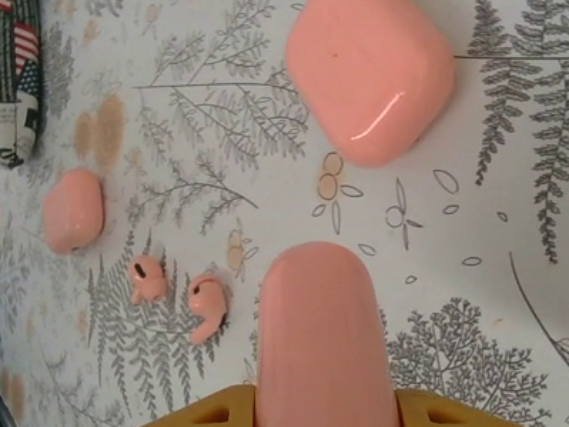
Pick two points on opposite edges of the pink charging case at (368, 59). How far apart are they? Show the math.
Physical size ≈ 4.2 cm
Opposite edges: (312, 110), (421, 11)
Apparent size = √((421 − 312)² + (110 − 11)²) = 147 px
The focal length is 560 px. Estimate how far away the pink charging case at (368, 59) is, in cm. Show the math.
Depth = focal length × physical size / apparent size = 560 × 4.2 / 147 = 16.0 cm
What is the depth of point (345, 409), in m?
0.075
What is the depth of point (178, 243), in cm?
26.7
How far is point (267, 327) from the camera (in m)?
0.091
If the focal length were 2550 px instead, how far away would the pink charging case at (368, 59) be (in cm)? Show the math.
Depth = focal length × physical size / apparent size = 2550 × 4.2 / 147 = 72.9 cm
